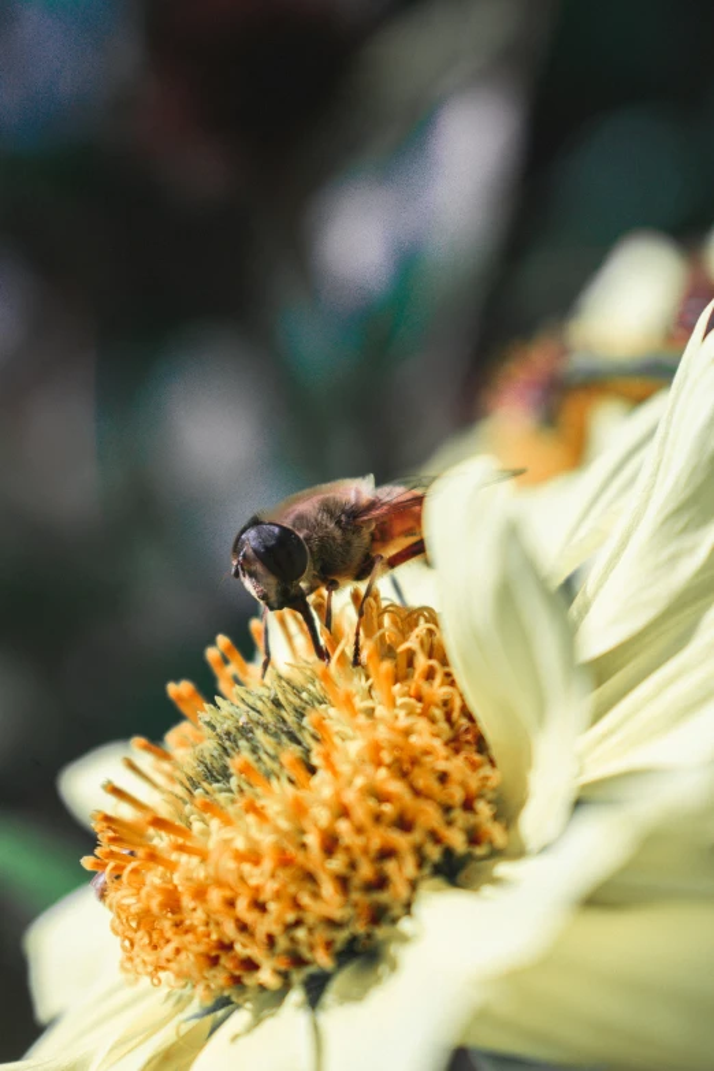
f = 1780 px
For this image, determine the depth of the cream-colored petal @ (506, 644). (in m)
0.07 m

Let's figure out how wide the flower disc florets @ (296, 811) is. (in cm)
2 cm

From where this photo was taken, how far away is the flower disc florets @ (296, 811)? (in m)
0.08 m

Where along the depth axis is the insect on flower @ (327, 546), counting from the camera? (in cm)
9 cm

